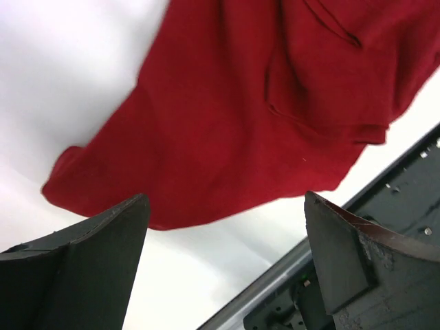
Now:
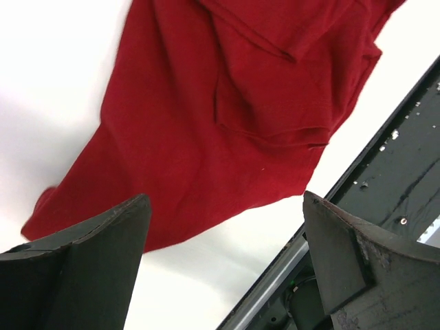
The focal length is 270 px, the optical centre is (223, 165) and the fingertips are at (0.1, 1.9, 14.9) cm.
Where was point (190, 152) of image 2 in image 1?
[231, 130]
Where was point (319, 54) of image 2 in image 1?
[387, 44]
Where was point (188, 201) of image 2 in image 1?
[221, 182]
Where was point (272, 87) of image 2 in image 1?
[333, 73]
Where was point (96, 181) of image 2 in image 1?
[127, 147]
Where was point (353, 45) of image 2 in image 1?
[428, 39]
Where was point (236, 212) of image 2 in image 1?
[268, 200]
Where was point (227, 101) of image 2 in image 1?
[280, 81]
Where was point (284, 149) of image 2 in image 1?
[328, 141]
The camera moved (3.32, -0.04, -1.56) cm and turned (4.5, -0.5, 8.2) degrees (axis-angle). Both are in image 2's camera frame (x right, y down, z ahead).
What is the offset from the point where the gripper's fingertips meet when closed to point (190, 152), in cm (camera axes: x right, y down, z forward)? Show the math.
Same point in image 1: (231, 130)
Lens distortion: small
With the camera's turn undone = (231, 130) rotated by (-4.5, 0.5, -8.2) degrees = (230, 150)
Shift in x = 230 - 190 = 40 px
Pixels from centre = 230 - 223 = 7 px
Depth = (focal length * move right - pixels from centre * move ahead) / shift = (270 * 3.32 - 7 * (-1.56)) / 40 = (896.4 - (-10.92)) / 40 = 907.32 / 40 = 22.7 cm
Right of the camera = (x - centre x) * depth / focal length = (190 - 223) * 22.7 / 270 = -2.8 cm
Down from the camera = (y - centre y) * depth / focal length = (152 - 165) * 22.7 / 270 = -1.1 cm
From the fingertips = (right, down, depth) - fingertips = (-2.8, -1.1, 22.7) - (0.1, 1.9, 14.9) = (-2.9, -3.0, 7.8) cm
If I closed now, would that point be between the fingertips? no
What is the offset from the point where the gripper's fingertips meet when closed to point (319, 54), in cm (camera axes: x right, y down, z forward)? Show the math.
Same point in image 1: (387, 44)
Lens distortion: small
With the camera's turn undone = (387, 44) rotated by (-4.5, 0.5, -8.2) degrees = (368, 47)
Shift in x = 368 - 319 = 49 px
Pixels from centre = 368 - 223 = 145 px
Depth = (focal length * move right - pixels from centre * move ahead) / shift = (270 * 3.32 - 145 * (-1.56)) / 49 = (896.4 - (-226.2)) / 49 = 1122.6 / 49 = 22.9 cm
Right of the camera = (x - centre x) * depth / focal length = (319 - 223) * 22.9 / 270 = 8.1 cm
Down from the camera = (y - centre y) * depth / focal length = (54 - 165) * 22.9 / 270 = -9.4 cm
From the fingertips = (right, down, depth) - fingertips = (8.1, -9.4, 22.9) - (0.1, 1.9, 14.9) = (8.0, -11.3, 8.0) cm
If I closed now, would that point be between the fingertips? no
